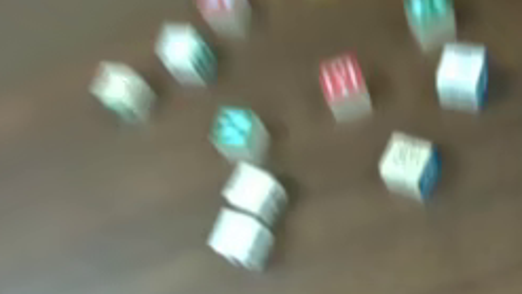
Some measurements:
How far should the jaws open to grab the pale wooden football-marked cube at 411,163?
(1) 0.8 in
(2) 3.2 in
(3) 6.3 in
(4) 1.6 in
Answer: (4)
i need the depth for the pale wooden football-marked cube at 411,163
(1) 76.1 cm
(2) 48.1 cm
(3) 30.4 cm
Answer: (2)
